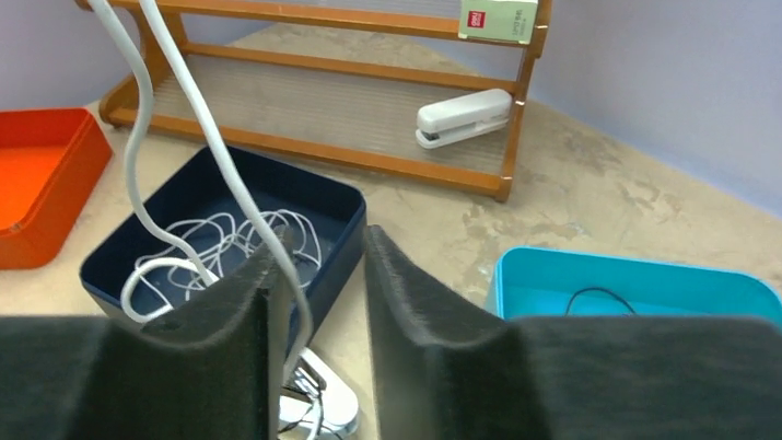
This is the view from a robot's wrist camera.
[request] If someone blew on the navy tray at pixel <193, 196> from the side facing the middle of the photo, which way would it drift in the image, left or right?
[reply] Left
[request] What sign is the teal bin at pixel <615, 286>'s horizontal offset from centre if rightward counts as positive, negative or positive?
[reply] Positive
